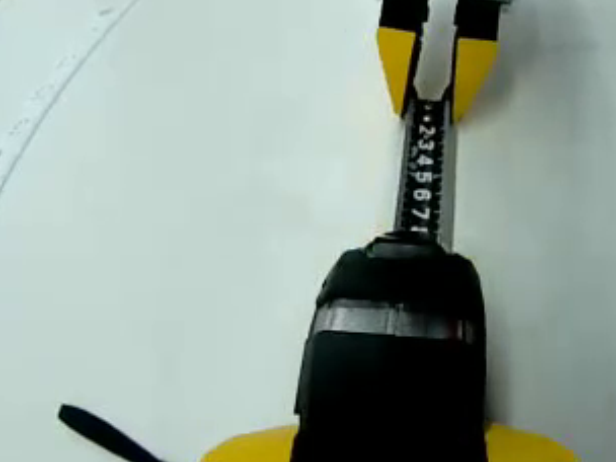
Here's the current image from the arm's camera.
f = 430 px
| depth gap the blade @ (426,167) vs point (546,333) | 4.5 centimetres. |
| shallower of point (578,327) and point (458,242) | Point (578,327). |
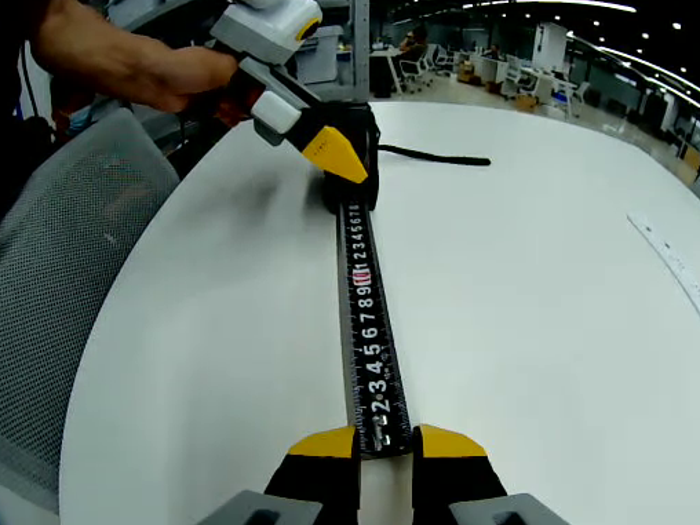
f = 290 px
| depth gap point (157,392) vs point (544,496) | 5.9 centimetres. |
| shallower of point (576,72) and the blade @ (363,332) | The blade @ (363,332). |
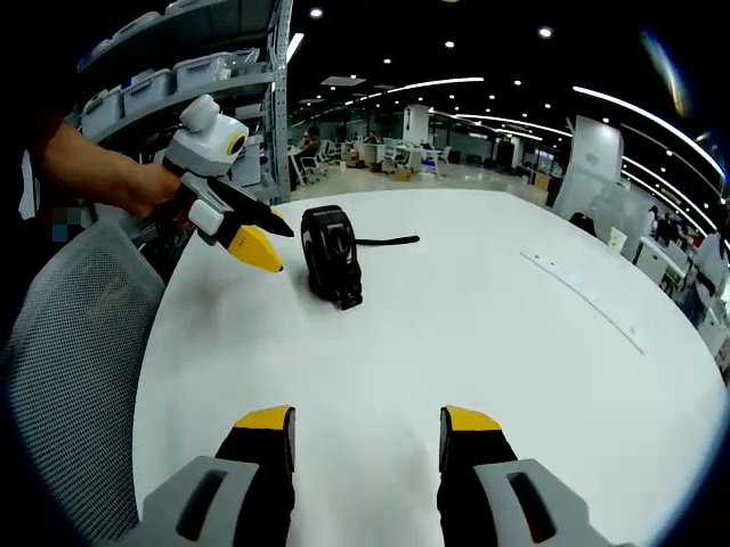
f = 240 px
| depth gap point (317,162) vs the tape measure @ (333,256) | 408.8 centimetres. |
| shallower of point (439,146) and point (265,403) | Point (265,403). |
